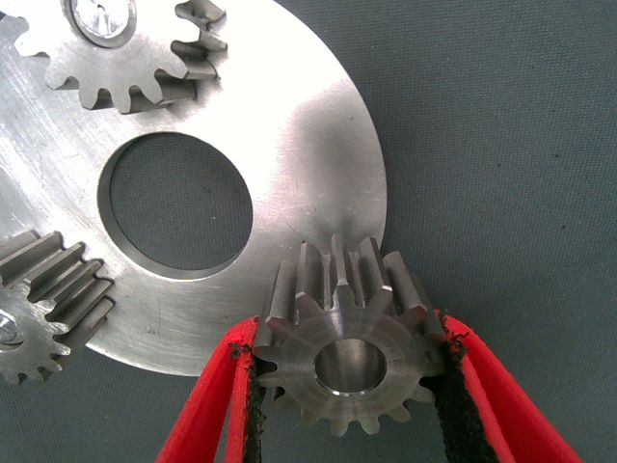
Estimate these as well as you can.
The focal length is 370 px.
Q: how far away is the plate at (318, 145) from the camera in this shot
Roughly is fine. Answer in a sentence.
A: It's roughly 11 cm from the lens.
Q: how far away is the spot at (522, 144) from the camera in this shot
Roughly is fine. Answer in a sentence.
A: It's roughly 11 cm from the lens.
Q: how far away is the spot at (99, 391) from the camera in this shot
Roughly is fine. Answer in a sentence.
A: It's roughly 15 cm from the lens.
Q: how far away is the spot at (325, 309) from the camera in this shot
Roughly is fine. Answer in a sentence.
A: It's roughly 8 cm from the lens.
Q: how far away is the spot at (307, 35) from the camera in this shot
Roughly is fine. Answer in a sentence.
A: It's roughly 10 cm from the lens.
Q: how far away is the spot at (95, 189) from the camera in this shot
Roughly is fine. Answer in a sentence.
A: It's roughly 11 cm from the lens.
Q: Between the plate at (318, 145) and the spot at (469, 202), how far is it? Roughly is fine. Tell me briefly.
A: Around 5 cm.
